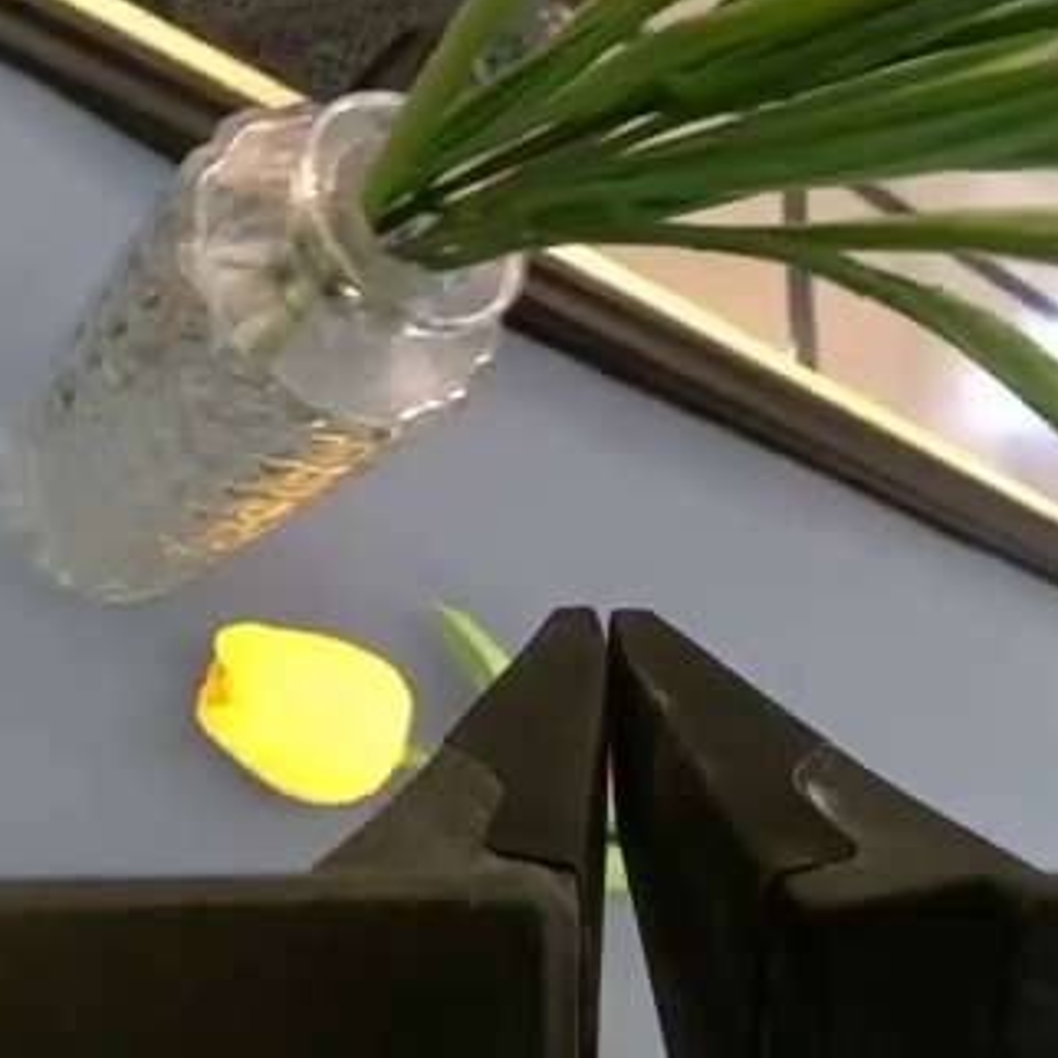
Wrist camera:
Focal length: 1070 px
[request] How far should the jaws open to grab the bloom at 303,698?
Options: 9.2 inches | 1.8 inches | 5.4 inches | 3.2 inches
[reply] 1.8 inches
